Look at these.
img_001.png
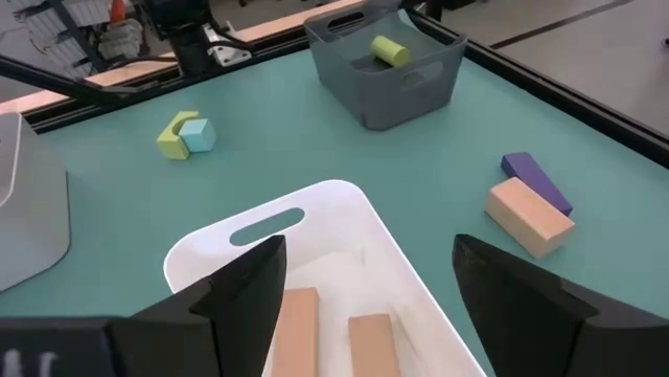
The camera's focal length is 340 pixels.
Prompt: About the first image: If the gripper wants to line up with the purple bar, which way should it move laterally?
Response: Right

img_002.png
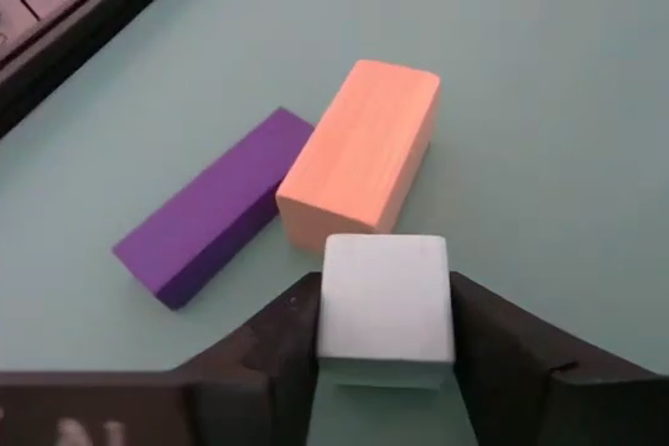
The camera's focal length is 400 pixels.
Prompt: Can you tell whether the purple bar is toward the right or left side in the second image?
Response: Left

